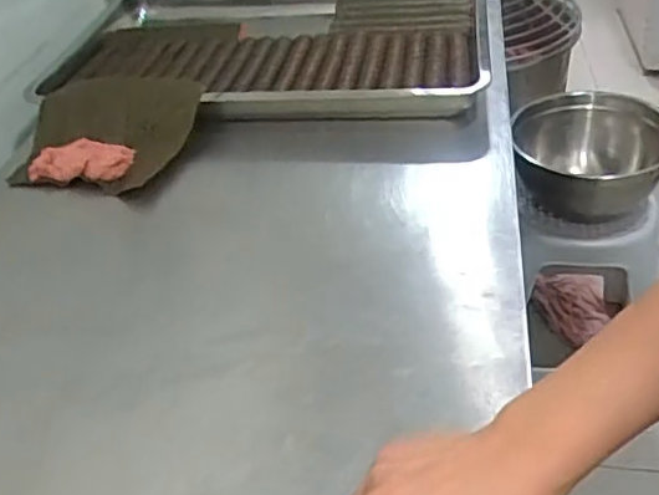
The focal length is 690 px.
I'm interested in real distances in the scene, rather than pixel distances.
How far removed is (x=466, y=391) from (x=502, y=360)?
40 mm

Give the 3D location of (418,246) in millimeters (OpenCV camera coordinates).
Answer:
(85, -1, 664)

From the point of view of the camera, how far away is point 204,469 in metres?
0.500

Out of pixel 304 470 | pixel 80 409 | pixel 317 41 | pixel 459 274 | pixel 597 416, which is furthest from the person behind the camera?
pixel 317 41

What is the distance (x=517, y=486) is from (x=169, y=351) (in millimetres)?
350

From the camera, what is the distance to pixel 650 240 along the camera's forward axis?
1195mm

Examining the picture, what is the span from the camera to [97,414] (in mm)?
549

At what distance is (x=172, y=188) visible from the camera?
74.8 centimetres

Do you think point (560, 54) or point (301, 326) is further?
point (560, 54)

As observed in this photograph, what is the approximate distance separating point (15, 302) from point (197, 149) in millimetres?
280

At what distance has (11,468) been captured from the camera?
1.703 ft

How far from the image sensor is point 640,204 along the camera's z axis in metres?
1.166

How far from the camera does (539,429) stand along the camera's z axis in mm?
328

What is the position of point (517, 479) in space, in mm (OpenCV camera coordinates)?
(86, 105, 318)

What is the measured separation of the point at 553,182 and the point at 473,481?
86.1cm

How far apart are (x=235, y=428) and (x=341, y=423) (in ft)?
0.262

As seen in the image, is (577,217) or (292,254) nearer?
(292,254)

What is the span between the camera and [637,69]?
7.074ft

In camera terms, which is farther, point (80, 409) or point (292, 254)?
point (292, 254)

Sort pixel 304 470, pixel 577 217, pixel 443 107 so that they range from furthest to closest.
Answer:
pixel 577 217, pixel 443 107, pixel 304 470

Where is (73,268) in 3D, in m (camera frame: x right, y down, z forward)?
(-0.249, 0.020, 0.672)

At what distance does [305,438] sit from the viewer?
50.9 cm

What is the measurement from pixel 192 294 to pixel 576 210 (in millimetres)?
757
